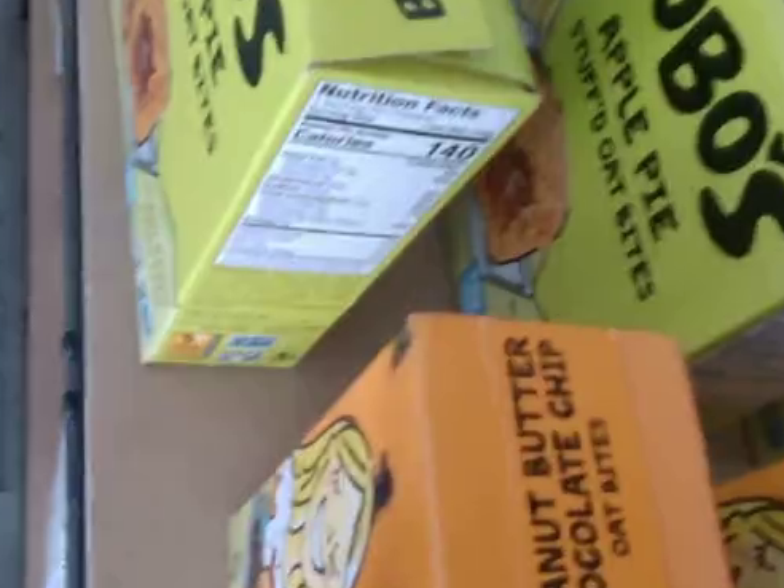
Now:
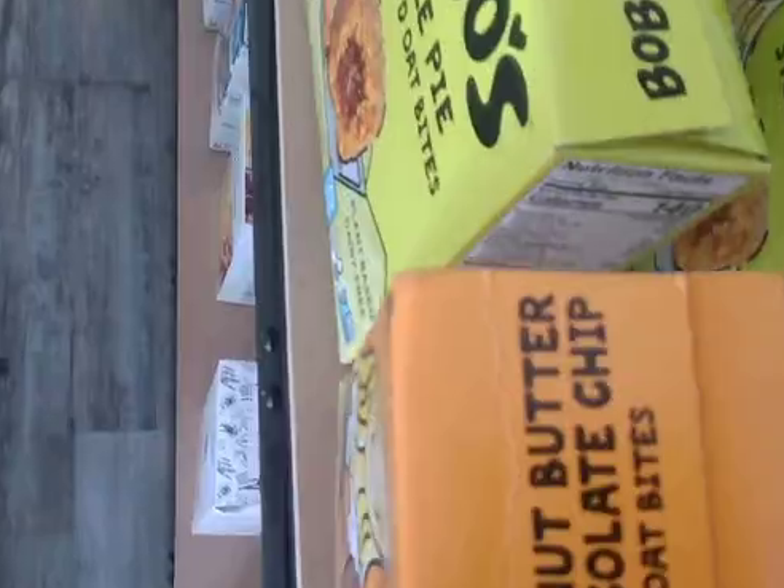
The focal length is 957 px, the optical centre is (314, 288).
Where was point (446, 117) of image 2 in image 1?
[219, 66]
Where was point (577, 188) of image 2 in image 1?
[342, 122]
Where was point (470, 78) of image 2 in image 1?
[237, 18]
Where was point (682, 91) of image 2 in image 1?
[441, 13]
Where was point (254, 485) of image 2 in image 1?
hidden
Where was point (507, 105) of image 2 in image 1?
[267, 36]
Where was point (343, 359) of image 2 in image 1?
[143, 358]
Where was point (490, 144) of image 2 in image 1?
[254, 82]
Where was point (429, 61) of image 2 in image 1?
[203, 12]
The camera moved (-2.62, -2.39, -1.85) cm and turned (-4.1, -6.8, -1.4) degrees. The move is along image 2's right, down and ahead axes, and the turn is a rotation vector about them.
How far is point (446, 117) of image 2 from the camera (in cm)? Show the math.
In image 1: (219, 66)
Lens distortion: small
Without the rotation = (219, 66) rotated by (4.1, 6.8, 1.4) degrees = (339, -7)
Shift in y = -7 − 117 = -124 px
Pixels from centre = -7 − 288 = -295 px
Depth = (focal length × move down − pixels from centre × move ahead) ÷ shift = (957 × (-2.39) − (-295) × (-1.85)) ÷ (-124) = (-2287.23 − 545.75) ÷ (-124) = -2832.98 ÷ (-124) = 22.8 cm
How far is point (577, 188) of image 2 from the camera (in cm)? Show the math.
In image 1: (342, 122)
Lens distortion: small
Without the rotation = (342, 122) rotated by (4.1, 6.8, 1.4) degrees = (463, 50)
Shift in y = 50 − 188 = -138 px
Pixels from centre = 50 − 288 = -238 px
Depth = (focal length × move down − pixels from centre × move ahead) ÷ shift = (957 × (-2.39) − (-238) × (-1.85)) ÷ (-138) = (-2287.23 − 440.3) ÷ (-138) = -2727.53 ÷ (-138) = 19.8 cm
